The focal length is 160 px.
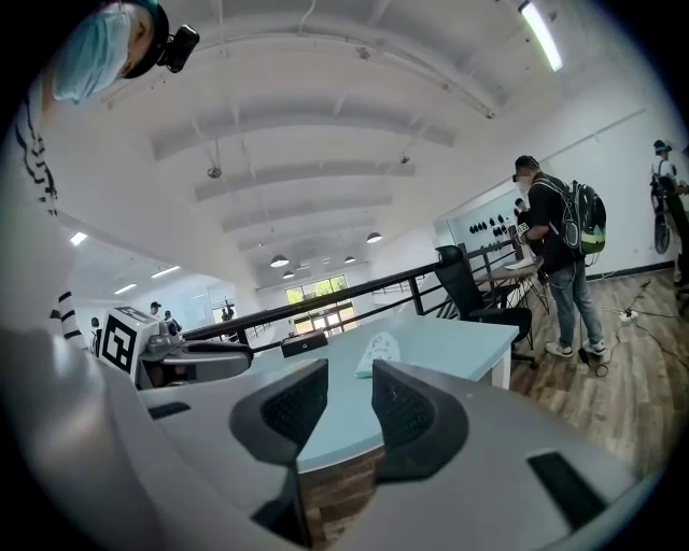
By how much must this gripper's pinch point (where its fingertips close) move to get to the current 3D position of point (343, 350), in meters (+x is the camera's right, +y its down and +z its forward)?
(-0.003, 0.287, 0.629)

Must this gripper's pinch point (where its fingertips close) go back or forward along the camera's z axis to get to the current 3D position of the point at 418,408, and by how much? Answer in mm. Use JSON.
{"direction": "back", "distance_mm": 48}

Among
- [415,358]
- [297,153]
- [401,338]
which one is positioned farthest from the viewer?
[297,153]

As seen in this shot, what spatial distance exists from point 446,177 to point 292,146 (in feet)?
12.48

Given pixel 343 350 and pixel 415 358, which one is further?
pixel 343 350

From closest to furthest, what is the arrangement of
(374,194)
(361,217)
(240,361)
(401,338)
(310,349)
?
(240,361) < (401,338) < (310,349) < (374,194) < (361,217)

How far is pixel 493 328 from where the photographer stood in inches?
17.93

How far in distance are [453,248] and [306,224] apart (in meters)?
4.87

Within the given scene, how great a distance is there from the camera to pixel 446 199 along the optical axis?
3.74 metres

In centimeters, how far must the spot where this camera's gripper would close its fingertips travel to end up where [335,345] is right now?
77.9

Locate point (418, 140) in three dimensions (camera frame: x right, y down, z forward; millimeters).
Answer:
(1647, -3160, 2876)

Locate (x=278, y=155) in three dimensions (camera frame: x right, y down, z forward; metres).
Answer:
(-1.337, -2.438, 2.633)

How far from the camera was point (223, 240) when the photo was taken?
408.7cm

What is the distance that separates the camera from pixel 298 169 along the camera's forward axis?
324.7 centimetres

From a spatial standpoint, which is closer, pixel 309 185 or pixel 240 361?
pixel 240 361

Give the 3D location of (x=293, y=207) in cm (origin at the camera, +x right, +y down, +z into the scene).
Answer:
(-154.0, -209.7, 442.2)

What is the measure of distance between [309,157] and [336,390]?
3.96 meters

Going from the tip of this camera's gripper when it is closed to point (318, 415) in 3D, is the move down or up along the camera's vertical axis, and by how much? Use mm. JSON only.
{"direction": "down", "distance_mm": 37}

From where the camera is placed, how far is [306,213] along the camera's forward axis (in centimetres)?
461.5

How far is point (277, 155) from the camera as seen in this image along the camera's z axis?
262.7cm

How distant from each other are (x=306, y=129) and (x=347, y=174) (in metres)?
1.59

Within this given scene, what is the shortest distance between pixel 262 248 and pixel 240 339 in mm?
5100

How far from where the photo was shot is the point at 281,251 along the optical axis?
5903 mm

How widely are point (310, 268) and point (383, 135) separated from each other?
520.5 centimetres

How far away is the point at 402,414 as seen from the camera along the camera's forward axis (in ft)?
0.23

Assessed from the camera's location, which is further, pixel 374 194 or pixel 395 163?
pixel 374 194

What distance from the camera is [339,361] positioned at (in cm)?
62.9
